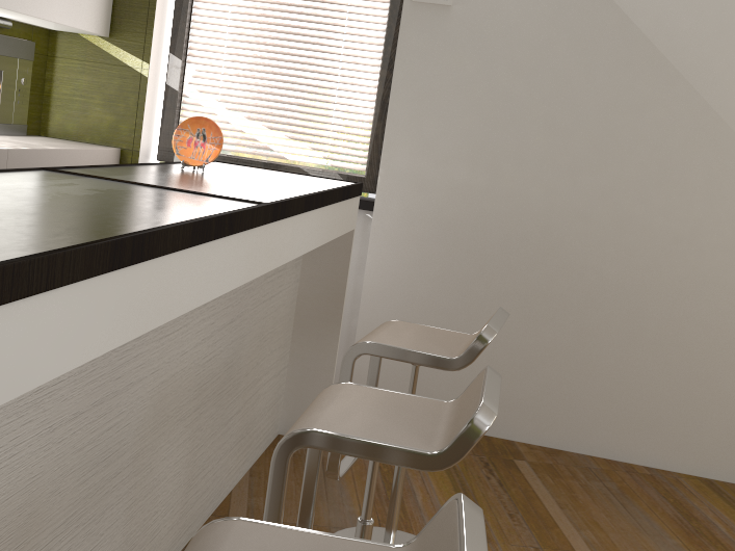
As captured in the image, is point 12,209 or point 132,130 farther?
point 132,130

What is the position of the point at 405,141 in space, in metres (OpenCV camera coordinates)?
(0.18, -0.63, 4.31)

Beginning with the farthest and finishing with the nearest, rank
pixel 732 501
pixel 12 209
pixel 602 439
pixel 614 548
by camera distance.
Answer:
pixel 602 439, pixel 732 501, pixel 614 548, pixel 12 209

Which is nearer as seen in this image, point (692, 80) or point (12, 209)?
point (12, 209)

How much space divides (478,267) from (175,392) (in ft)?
6.88

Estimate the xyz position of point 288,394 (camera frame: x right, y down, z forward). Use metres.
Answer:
(-0.34, 0.51, 4.00)

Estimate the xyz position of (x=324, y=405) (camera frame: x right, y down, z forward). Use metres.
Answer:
(-0.10, 0.29, 2.09)

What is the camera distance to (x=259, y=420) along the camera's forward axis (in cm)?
363

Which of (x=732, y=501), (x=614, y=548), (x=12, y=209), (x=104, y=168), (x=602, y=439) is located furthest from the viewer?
(x=602, y=439)

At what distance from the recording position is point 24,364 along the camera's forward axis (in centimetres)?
126

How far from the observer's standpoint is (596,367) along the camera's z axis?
170 inches

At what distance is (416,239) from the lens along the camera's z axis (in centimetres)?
437

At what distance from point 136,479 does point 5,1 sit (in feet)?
7.28

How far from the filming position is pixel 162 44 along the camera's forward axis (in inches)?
185

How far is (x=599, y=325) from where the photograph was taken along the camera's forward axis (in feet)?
14.1

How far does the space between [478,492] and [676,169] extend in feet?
5.52

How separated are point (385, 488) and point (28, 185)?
6.66ft

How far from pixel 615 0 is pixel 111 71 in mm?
2468

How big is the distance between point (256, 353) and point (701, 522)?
1.91 metres

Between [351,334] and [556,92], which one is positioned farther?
[351,334]

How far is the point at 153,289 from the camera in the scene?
1.69 meters

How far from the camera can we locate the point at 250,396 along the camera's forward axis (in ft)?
11.2

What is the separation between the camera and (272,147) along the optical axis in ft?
15.5
